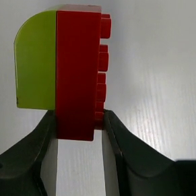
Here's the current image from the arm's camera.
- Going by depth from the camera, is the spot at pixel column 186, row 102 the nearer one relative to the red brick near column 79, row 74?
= No
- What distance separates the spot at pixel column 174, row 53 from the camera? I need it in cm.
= 27.3
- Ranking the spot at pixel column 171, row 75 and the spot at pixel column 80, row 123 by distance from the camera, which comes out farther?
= spot at pixel column 171, row 75
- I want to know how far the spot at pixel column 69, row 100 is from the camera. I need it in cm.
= 12.5
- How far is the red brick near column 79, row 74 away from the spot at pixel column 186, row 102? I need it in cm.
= 18.8
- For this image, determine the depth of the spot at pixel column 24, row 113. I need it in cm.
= 29.2
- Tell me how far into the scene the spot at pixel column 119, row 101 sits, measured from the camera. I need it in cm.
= 28.3
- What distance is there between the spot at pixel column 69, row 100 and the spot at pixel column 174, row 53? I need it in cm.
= 18.0
